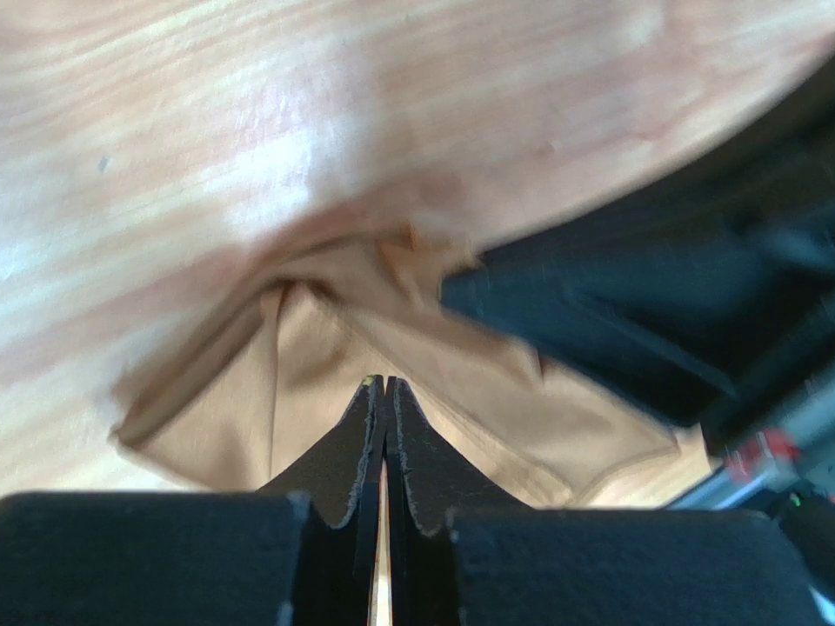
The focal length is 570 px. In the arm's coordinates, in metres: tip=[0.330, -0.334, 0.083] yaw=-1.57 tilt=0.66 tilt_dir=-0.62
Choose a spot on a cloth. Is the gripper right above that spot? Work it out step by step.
Cloth: pixel (331, 320)
Where the gripper would land: (306, 305)
Gap right in the image ≈ 0.010 m
Gap up in the image ≈ -0.008 m
Image right, in the arm's axes = (cos(yaw), sin(yaw)) = (cos(-1.57), sin(-1.57)) = (0.001, -1.000)
Image up, in the arm's axes = (-sin(yaw), cos(yaw)) = (1.000, 0.001)
Move = gap right × image right + gap up × image up = 0.010 × (0.001, -1.000) + (-0.008) × (1.000, 0.001) = (-0.008, -0.010) m
Goal = tip + move = (0.330, -0.334) + (-0.008, -0.010) = (0.322, -0.344) m
Length of the move = √((-0.008)² + (-0.010)²) = 0.013 m
Lined up (within 0.02 m)? 0.013 < 0.02, so yes
